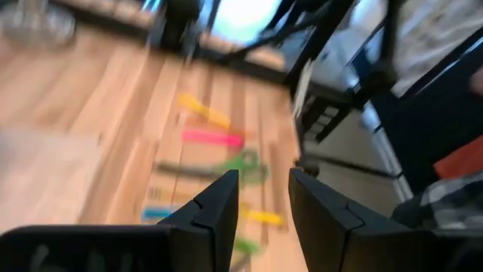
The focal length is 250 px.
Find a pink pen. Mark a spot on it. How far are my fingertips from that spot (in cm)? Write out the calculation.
Where the fingertips would meet: pixel (265, 181), depth ≈ 11.0 cm
Pink pen: pixel (222, 139), depth ≈ 53.9 cm
Forward = object depth − fingertip depth = 53.9 − 11.0 = 42.9 cm
Right of the fingertips ≈ -5.6 cm
Down from the fingertips ≈ -1.7 cm
Straight-line distance = √(forward² + right² + down²) = √(42.9² + (-5.6)² + (-1.7)²) = 43.3 cm
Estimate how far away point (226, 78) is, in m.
0.681
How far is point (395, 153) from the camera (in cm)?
237.2
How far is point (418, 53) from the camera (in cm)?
235.0
